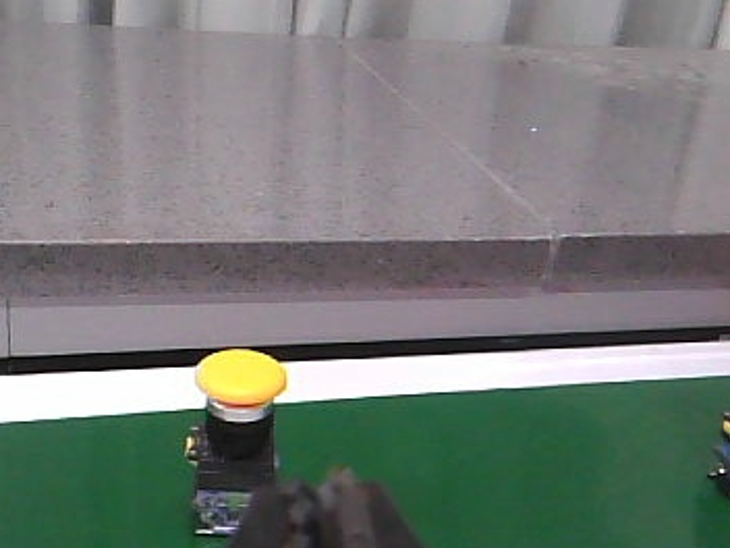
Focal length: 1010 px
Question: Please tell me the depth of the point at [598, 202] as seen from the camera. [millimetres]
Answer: around 800 mm

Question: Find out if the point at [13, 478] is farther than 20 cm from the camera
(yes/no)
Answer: yes

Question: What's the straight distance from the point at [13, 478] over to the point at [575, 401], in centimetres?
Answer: around 29.9 cm

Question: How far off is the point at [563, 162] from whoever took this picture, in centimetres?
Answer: around 89.0 cm

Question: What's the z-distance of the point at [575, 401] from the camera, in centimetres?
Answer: around 56.6 cm

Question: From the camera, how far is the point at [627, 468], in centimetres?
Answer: around 51.1 cm

